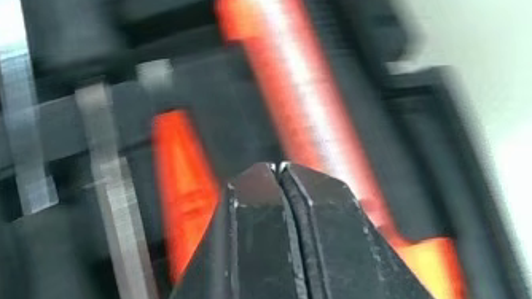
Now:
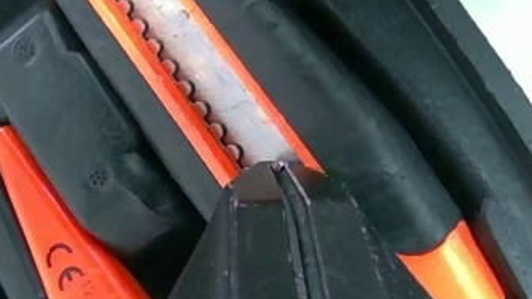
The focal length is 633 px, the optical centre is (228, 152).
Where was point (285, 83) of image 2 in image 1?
[371, 137]
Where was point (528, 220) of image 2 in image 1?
[481, 249]
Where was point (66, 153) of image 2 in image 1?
[221, 137]
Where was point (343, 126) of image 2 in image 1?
[397, 169]
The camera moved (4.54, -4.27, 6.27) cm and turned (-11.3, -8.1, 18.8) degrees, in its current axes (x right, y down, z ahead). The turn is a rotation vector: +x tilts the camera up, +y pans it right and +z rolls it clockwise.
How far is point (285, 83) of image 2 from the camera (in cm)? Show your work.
Match in image 1: (371, 137)
Lens distortion: small
Corrected for the turn = (371, 137) rotated by (11.3, 8.1, -18.8) degrees = (439, -56)
Parallax in x = 439 - 285 = 154 px
Pixels from centre = 439 - 228 = 211 px
Depth = (focal length * move right - pixels from centre * move ahead) / parallax = (633 * 4.54 - 211 * 6.27) / 154 = (2873.82 - 1322.97) / 154 = 1550.85 / 154 = 10.1 cm
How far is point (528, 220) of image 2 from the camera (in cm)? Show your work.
Match in image 1: (481, 249)
Lens distortion: small
Corrected for the turn = (481, 249) rotated by (11.3, 8.1, -18.8) degrees = (590, 19)
Parallax in y = 19 - 220 = -201 px
Pixels from centre = 19 - 152 = -133 px
Depth = (focal length * move down - pixels from centre * move ahead) / parallax = (633 * (-4.27) - (-133) * 6.27) / (-201) = (-2702.91 - (-833.91)) / (-201) = -1869 / (-201) = 9.3 cm
